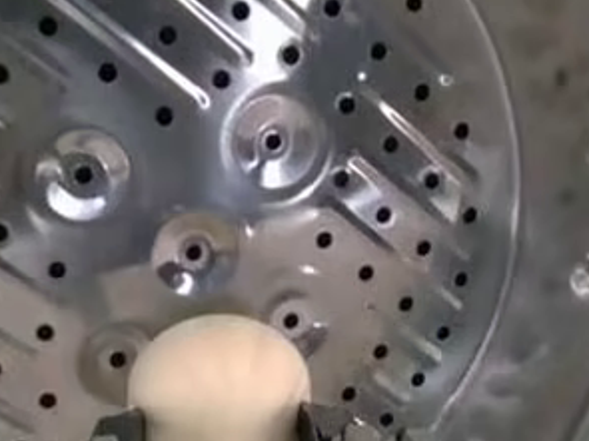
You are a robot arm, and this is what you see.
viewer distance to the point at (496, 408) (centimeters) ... 28
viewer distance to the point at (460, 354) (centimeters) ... 30
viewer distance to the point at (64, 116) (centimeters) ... 22
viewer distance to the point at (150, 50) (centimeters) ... 23
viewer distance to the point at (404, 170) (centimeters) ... 28
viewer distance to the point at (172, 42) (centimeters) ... 23
